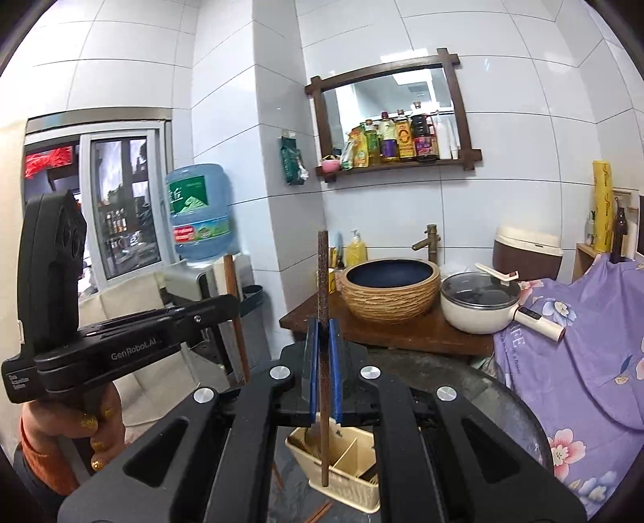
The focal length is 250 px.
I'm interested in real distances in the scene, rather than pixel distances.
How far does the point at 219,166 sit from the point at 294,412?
103.9 centimetres

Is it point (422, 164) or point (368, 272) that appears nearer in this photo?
point (422, 164)

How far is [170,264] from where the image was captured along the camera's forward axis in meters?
1.051

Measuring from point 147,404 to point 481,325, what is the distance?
1426mm

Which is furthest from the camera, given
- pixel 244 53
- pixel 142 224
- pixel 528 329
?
pixel 142 224

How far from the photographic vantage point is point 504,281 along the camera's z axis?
0.632 m

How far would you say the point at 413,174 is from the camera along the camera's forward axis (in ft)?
3.284

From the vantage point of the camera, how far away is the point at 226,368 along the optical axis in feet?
3.066

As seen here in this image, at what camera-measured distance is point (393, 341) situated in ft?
2.393

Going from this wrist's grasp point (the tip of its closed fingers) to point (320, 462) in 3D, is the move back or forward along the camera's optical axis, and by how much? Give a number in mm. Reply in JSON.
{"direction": "forward", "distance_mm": 98}

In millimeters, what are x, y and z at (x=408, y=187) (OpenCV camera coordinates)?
(387, -323, 1030)

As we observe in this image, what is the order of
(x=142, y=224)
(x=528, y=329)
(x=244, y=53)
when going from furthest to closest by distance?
(x=142, y=224) > (x=244, y=53) > (x=528, y=329)

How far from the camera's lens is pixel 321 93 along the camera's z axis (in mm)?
1058

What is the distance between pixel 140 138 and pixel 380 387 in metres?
1.361

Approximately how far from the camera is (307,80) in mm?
1096

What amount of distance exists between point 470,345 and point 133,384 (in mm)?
1357

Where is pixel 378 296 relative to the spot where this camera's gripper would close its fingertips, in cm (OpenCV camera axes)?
(17.8, 7.9, 63.1)

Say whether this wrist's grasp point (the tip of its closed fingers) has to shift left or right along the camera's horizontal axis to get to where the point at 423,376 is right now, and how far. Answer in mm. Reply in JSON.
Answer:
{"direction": "right", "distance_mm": 257}

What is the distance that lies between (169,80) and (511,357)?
1.884 m

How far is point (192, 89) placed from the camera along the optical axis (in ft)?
3.271

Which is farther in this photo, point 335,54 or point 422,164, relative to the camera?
point 335,54

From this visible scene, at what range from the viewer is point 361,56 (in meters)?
0.919

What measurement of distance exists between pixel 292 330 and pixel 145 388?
2.626 feet

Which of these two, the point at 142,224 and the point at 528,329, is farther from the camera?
the point at 142,224

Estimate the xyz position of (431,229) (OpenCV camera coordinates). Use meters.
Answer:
(0.449, -0.126, 0.939)

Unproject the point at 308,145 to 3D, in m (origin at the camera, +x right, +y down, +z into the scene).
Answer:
(-0.068, -0.567, 1.130)

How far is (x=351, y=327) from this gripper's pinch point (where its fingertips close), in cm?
74.6
